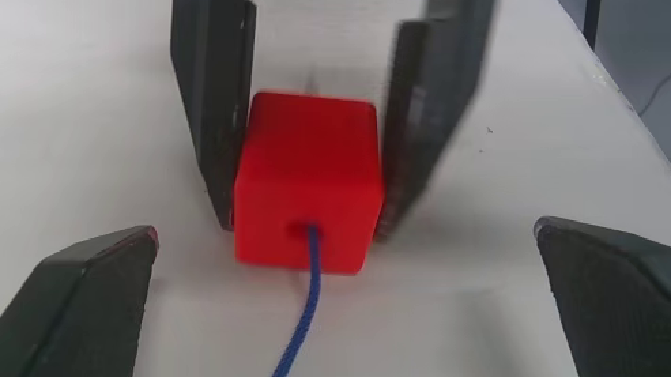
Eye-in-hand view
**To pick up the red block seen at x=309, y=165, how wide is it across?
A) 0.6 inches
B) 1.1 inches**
B

